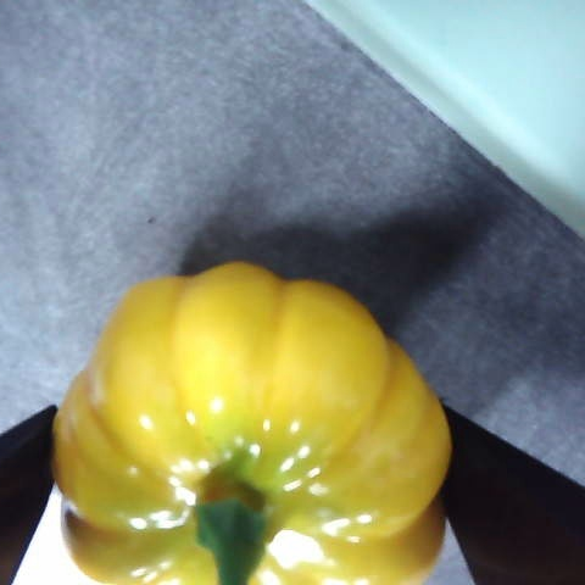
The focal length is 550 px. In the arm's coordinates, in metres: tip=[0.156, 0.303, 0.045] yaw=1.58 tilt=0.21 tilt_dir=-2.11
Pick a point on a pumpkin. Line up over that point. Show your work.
Pumpkin: pixel (246, 367)
Where the gripper would land: (247, 423)
Gap right in the image: about 0.004 m
Gap up in the image: about 0.026 m
Image right, in the arm's axes = (cos(yaw), sin(yaw)) = (cos(1.58), sin(1.58)) = (-0.009, 1.000)
Image up, in the arm's axes = (-sin(yaw), cos(yaw)) = (-1.000, -0.009)
Move = gap right * image right + gap up * image up = 0.004 * (-0.009, 1.000) + 0.026 * (-1.000, -0.009) = (-0.026, 0.004) m
New position = tip + move = (0.156, 0.303) + (-0.026, 0.004) = (0.130, 0.307) m
Length of the move = sqrt((-0.026)^2 + 0.004^2) = 0.026 m
Already lined up (within 0.02 m)? 0.026 >= 0.02, so no
